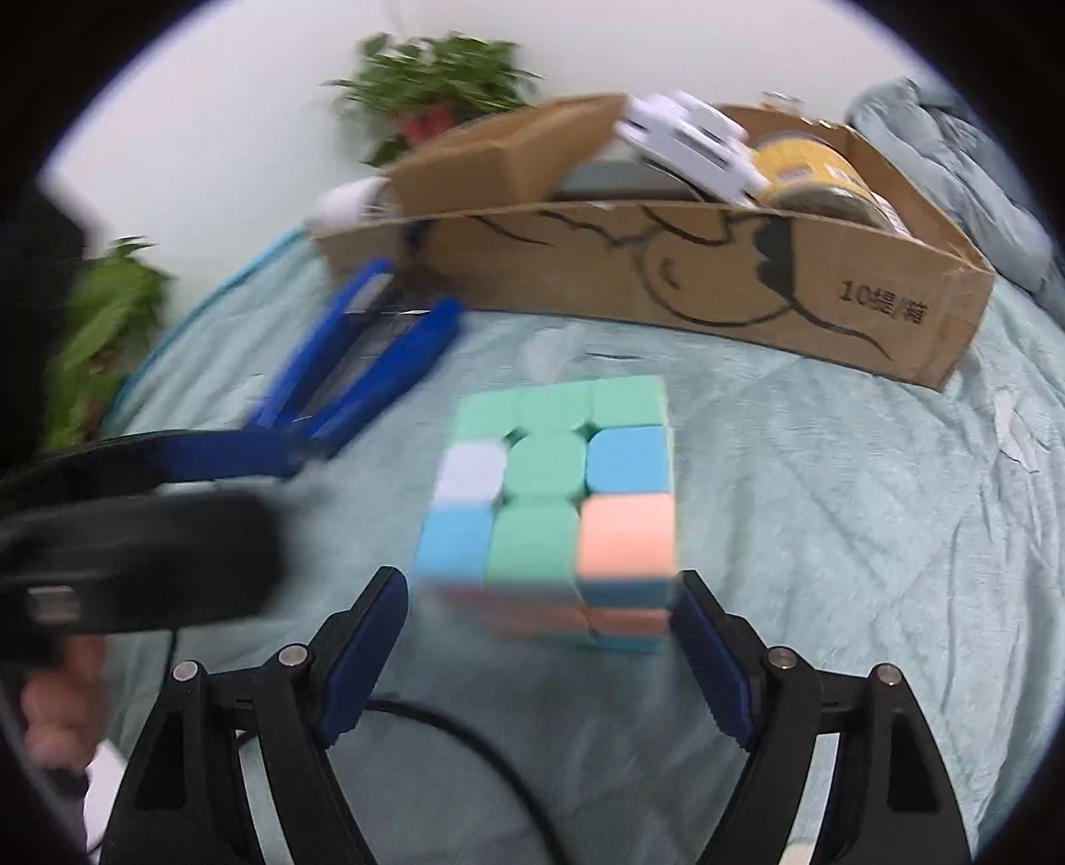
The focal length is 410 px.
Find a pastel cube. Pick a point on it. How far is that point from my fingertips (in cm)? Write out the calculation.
Where the fingertips would meet: pixel (540, 570), depth ≈ 12.9 cm
Pastel cube: pixel (626, 458), depth ≈ 10.0 cm
Forward = object depth - fingertip depth = 10.0 - 12.9 = -2.9 cm
Right of the fingertips ≈ 2.1 cm
Down from the fingertips ≈ -3.6 cm
Distance = √(forward² + right² + down²) = √((-2.9)² + 2.1² + (-3.6)²) = 5.1 cm
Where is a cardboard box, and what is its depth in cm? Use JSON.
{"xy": [830, 289], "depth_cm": 13.4}
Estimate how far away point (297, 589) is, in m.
0.159
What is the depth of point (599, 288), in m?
0.198
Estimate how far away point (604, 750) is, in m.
0.102
